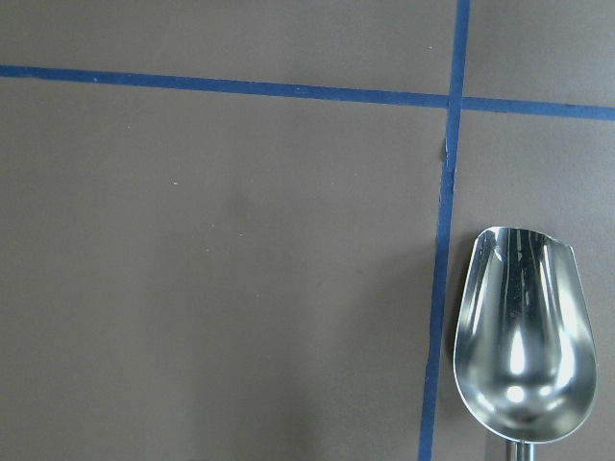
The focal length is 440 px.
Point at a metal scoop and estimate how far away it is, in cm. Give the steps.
Position in the image: (525, 331)
Endpoints: (454, 343), (594, 343)
Apparent size = 594 - 454 = 140 px
Actual size ≈ 9.8 cm
Depth = focal length * actual size / apparent size = 440 * 9.8 / 140 = 30.8 cm
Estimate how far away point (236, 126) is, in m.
0.354
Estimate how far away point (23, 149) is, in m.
0.361
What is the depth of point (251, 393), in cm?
35.2
